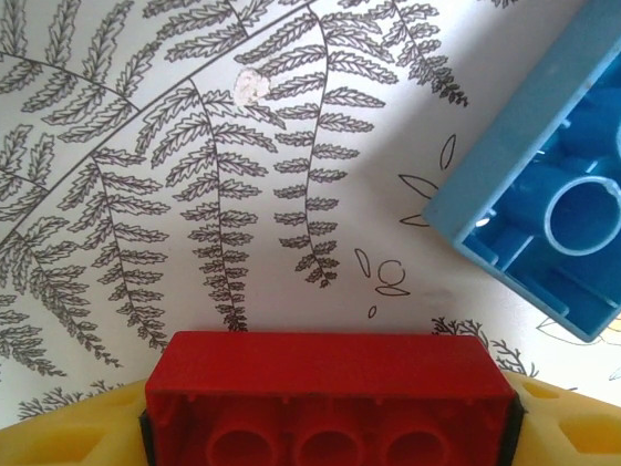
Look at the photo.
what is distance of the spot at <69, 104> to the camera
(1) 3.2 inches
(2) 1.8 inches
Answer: 1
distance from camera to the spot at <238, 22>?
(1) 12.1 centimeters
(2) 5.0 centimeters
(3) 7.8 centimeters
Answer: 3
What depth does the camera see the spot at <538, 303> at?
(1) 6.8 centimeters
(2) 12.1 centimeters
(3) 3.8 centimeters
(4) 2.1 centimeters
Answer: 1
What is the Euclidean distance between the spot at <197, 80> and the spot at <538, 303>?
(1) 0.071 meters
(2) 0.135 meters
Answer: 1
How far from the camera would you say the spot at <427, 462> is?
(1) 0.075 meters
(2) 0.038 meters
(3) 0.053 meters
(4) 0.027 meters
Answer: 1
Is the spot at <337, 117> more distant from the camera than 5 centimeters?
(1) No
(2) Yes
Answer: 2
